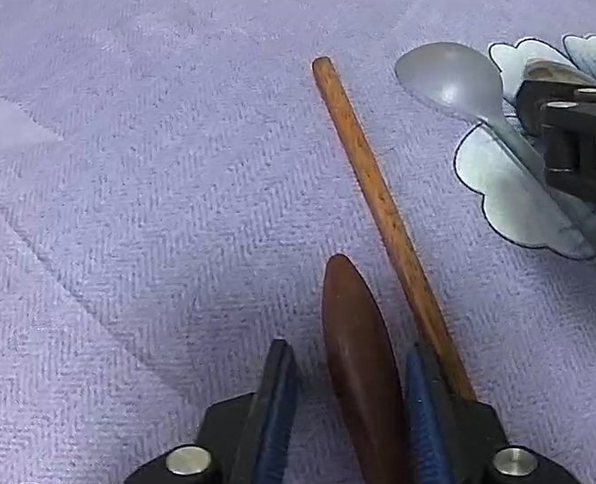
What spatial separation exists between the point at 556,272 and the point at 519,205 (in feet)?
0.080

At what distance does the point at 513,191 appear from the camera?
0.160 meters

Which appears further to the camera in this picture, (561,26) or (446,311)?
(561,26)

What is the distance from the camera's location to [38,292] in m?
0.138

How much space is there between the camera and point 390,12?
204 millimetres

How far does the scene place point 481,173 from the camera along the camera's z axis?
163 mm

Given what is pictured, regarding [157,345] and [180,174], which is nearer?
[157,345]

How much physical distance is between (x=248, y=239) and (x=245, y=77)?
0.064 m

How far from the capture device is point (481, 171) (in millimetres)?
164

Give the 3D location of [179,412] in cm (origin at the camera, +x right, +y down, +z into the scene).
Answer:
(-2.8, 4.0, 12.4)

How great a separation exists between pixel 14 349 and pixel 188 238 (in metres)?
0.057

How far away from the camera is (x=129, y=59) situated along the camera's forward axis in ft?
0.605

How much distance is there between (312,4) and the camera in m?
0.205

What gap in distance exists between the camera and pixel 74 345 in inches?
5.16

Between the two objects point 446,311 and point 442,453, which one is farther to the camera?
point 446,311

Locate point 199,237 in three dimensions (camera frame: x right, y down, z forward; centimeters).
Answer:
(-2.7, -0.1, 14.9)

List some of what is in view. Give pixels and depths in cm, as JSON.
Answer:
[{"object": "purple-clothed counter", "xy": [36, 174], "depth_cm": 15.7}]

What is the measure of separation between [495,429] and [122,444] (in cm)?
8.4
